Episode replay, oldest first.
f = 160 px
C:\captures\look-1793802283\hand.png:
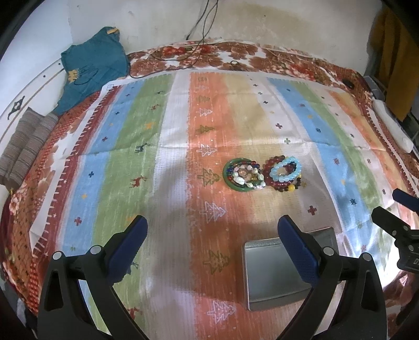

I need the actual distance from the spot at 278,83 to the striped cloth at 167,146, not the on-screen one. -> 0.514 m.
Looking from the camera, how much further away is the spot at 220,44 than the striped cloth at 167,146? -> 0.343 m.
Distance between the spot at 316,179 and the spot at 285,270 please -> 0.200 m.
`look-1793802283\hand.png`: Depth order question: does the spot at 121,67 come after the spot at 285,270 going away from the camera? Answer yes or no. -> Yes.
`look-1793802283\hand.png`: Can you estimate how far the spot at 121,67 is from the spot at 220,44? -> 0.538 m.
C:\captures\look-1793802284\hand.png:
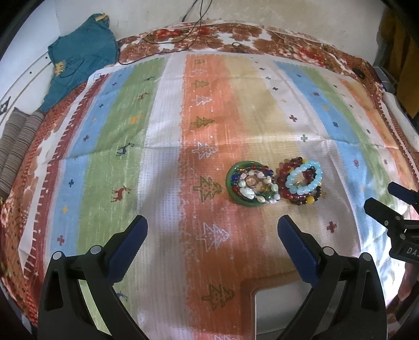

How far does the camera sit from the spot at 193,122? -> 0.290 m.
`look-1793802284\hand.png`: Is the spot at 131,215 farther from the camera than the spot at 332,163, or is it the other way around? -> The spot at 332,163.
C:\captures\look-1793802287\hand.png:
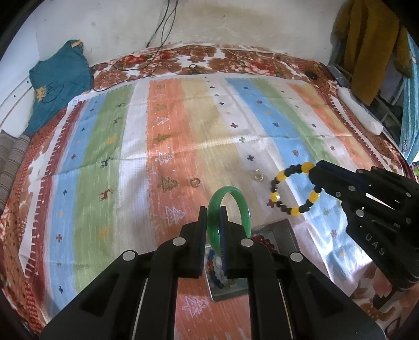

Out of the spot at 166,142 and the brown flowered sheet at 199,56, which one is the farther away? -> The brown flowered sheet at 199,56.
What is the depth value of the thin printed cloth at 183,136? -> 0.388 m.
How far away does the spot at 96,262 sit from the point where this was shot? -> 0.198 m.
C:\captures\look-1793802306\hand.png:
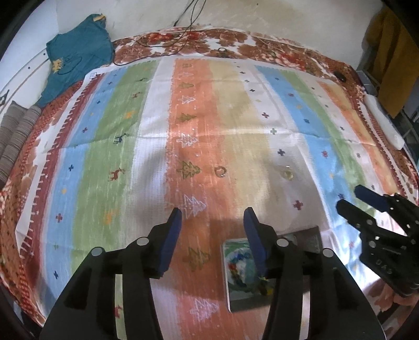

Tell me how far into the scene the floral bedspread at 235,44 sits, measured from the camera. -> 0.594 m.
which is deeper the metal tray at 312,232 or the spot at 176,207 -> The spot at 176,207.
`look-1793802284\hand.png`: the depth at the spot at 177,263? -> 0.176 m.
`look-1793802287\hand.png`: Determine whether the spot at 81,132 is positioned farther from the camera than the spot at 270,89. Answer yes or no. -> No.
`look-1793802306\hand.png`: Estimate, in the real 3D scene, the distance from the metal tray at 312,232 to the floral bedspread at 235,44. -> 0.822 m.
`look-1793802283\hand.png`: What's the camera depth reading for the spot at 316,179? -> 0.296 m.
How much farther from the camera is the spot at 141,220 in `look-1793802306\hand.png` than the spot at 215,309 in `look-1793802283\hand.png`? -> 0.056 m.
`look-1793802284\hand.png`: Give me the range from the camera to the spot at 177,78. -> 0.363 m.
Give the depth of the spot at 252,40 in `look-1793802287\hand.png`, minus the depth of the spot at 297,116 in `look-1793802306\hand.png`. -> 0.348 m.
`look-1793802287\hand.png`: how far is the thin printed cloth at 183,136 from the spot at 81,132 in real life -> 0.348 m.
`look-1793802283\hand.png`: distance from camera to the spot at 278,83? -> 0.540 m.
